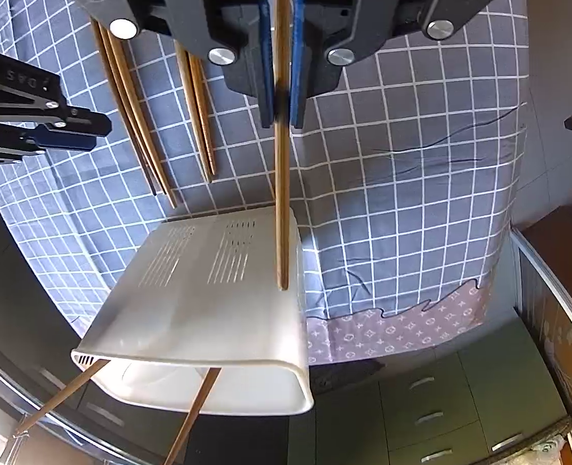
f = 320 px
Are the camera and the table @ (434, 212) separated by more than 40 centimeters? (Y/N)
N
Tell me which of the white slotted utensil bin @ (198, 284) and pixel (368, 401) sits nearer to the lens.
the white slotted utensil bin @ (198, 284)
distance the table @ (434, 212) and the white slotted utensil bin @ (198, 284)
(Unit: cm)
about 21.4 centimeters
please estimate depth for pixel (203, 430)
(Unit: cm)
about 95.3 centimeters
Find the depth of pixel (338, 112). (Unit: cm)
about 22.3 centimeters
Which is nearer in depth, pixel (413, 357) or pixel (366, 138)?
pixel (366, 138)
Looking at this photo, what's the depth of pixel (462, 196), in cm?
about 26.1 centimeters
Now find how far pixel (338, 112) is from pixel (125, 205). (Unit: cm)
about 21.3 centimeters
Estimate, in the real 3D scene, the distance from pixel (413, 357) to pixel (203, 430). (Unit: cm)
about 121.2 centimeters
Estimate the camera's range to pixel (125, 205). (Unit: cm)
about 27.7 centimeters
